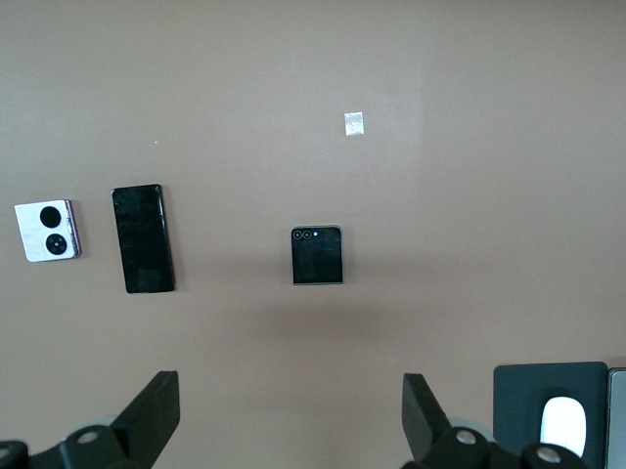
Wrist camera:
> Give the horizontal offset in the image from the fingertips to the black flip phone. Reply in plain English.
Estimate: 1.0 cm right.
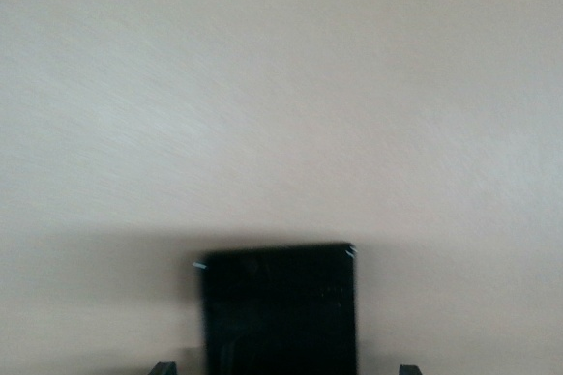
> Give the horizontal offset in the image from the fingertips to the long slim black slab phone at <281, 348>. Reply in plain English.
Estimate: 0.4 cm left.
